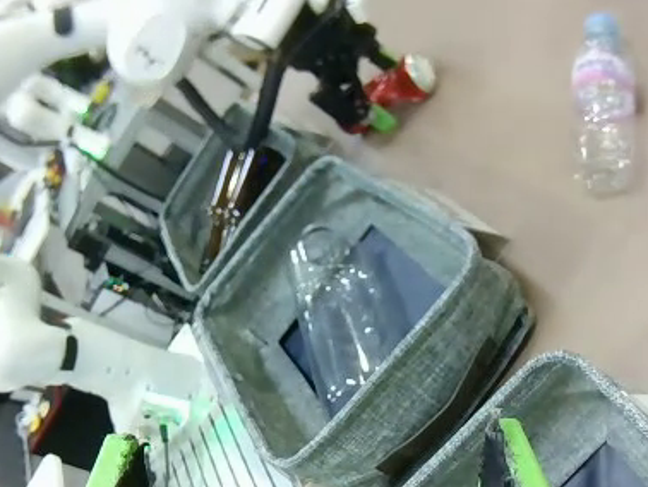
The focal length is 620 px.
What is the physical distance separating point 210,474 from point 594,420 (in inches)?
27.02

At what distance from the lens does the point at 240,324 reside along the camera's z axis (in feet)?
2.192

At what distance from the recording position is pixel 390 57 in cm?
71.6

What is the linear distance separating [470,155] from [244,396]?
1.043 ft

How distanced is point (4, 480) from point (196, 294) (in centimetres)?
425.8

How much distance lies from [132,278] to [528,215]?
215.7 centimetres

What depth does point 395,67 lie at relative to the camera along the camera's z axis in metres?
0.695

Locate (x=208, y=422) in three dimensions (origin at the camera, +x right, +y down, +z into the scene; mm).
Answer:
(-190, 293, 981)

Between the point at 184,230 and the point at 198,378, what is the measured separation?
27.6cm

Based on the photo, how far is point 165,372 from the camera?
100.9cm

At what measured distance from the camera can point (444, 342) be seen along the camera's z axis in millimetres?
420

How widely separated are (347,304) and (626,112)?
33.0cm

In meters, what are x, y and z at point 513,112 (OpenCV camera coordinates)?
(0.185, -0.130, 0.583)

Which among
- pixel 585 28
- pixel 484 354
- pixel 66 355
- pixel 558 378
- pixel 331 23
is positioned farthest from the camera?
pixel 66 355

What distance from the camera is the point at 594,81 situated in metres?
0.460

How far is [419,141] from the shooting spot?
673 millimetres

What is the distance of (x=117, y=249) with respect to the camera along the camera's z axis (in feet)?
7.765

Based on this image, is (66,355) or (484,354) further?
(66,355)

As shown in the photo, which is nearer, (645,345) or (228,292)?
(645,345)

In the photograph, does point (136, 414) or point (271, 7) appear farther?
point (136, 414)

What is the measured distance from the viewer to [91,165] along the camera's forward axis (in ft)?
7.583

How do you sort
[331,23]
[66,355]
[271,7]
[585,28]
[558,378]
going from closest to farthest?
1. [558,378]
2. [585,28]
3. [271,7]
4. [331,23]
5. [66,355]

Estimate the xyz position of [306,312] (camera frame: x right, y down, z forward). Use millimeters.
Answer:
(-19, 74, 664)
